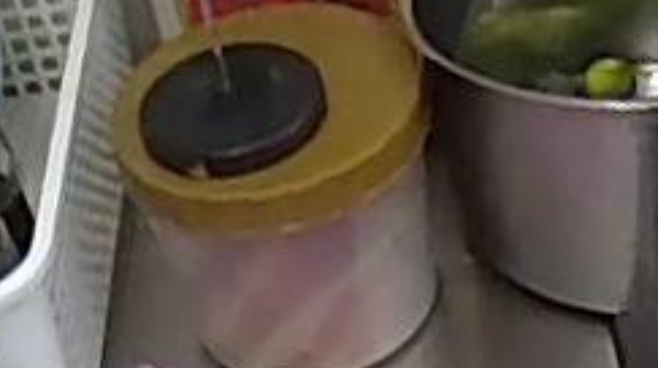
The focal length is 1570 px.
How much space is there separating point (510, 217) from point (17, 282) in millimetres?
204

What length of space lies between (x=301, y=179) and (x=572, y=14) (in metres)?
0.243

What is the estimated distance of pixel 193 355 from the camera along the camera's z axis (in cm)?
65.9

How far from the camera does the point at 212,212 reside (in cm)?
58.0

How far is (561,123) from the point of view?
1.890 ft

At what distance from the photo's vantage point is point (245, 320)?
2.135 ft

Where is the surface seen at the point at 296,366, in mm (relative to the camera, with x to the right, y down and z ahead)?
(-13, 76, 655)

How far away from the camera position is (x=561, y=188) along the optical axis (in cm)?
61.2

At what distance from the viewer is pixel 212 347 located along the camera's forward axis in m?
0.657

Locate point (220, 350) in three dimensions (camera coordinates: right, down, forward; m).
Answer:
(-0.045, 0.069, 0.657)

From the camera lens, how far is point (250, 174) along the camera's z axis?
582 millimetres

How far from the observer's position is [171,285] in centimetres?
65.9

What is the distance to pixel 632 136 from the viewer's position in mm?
570

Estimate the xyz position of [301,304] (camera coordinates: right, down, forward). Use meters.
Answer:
(-0.011, 0.049, 0.645)
